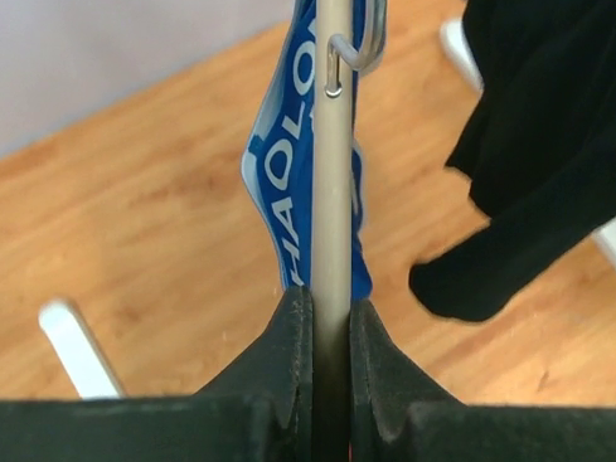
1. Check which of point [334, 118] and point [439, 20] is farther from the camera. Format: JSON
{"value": "point [439, 20]"}
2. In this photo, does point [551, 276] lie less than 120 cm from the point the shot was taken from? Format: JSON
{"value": true}
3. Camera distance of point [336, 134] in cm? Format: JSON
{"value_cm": 13.8}
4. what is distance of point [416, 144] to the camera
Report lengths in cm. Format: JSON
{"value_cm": 58.6}
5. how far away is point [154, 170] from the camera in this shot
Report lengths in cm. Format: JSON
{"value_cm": 60.0}
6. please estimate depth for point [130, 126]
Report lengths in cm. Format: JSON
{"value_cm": 62.4}
